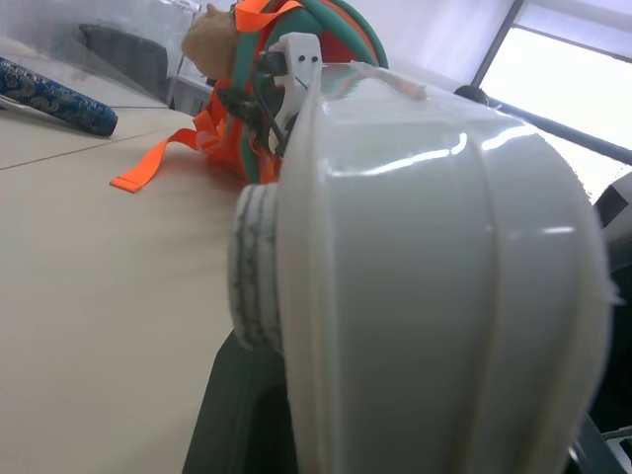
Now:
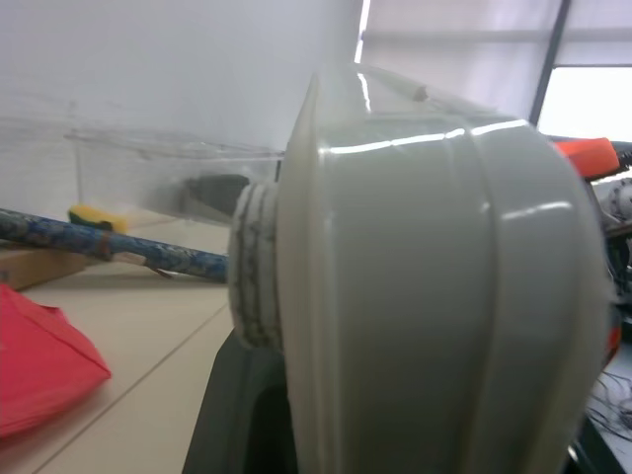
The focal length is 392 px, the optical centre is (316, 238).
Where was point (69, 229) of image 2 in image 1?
out of view
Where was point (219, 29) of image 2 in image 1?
out of view
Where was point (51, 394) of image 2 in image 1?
out of view
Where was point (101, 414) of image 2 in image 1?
out of view
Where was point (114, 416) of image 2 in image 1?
out of view
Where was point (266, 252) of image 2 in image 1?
moved
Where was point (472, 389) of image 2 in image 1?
on the gripper
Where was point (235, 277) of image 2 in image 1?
on the gripper
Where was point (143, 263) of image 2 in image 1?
out of view
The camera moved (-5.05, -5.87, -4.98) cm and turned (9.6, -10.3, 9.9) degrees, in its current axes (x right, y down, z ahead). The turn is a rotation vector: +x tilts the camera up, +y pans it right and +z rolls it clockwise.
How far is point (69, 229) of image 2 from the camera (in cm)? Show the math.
Match in image 1: out of view, so can't triangulate
Estimated depth ≈ 45.9 cm
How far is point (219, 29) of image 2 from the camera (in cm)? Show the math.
Match in image 1: out of view, so can't triangulate
Estimated depth ≈ 84.1 cm
